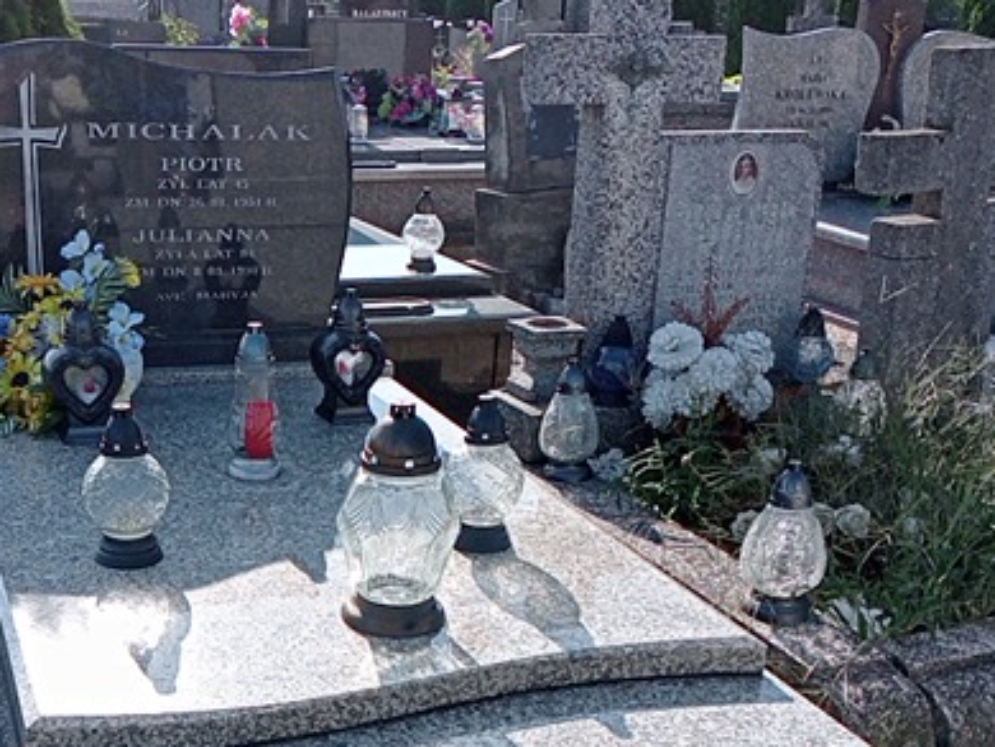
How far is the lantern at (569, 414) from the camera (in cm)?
274.8
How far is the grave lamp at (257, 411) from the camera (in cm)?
240.7
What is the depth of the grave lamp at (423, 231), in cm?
446.7
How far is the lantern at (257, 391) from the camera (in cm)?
240.7
